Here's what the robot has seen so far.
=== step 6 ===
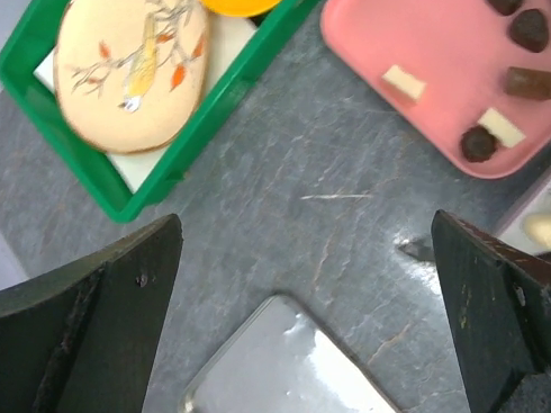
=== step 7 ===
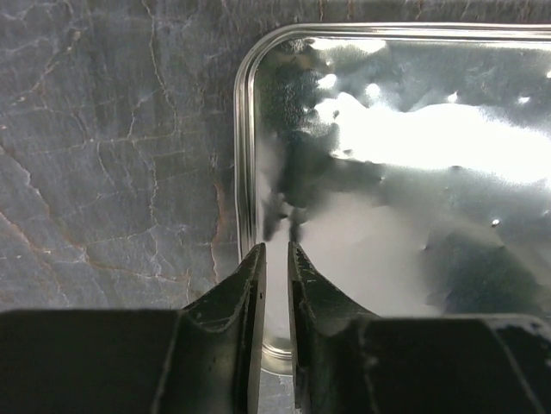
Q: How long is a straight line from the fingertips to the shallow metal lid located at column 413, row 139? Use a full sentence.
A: The distance from the fingertips to the shallow metal lid located at column 413, row 139 is 7.2 centimeters.
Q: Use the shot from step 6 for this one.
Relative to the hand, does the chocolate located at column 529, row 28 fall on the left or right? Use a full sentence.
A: Relative to the end effector, the chocolate located at column 529, row 28 falls on the right.
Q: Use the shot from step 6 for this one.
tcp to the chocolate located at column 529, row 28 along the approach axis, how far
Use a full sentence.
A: The fingertips would draw level with the chocolate located at column 529, row 28 after a forward move of 21.8 centimeters.
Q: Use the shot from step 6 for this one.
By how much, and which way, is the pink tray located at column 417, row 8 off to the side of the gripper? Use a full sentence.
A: Compared with the fingertips, the pink tray located at column 417, row 8 sits off to the side by 9.5 centimeters to the right.
